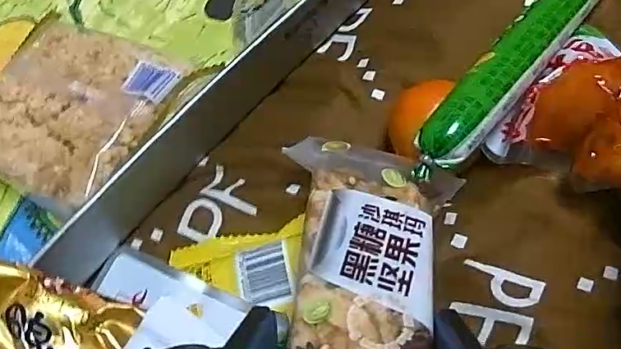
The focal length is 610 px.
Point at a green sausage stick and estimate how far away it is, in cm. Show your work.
Location: (496, 81)
Edge pixels: (494, 43), (535, 78)
Apparent span = sqrt((535 - 494)^2 + (78 - 43)^2) = 54 px
True span ≈ 1.7 cm
Distance = focal length * true span / apparent span = 610 * 1.7 / 54 = 19.2 cm
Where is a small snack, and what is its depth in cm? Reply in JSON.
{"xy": [67, 111], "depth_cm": 22.4}
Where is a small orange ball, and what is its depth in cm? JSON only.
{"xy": [419, 100], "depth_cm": 19.9}
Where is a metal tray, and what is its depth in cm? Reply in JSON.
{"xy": [94, 233], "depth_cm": 19.7}
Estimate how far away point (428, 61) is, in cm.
22.8
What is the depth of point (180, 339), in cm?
16.2
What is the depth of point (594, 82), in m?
0.18
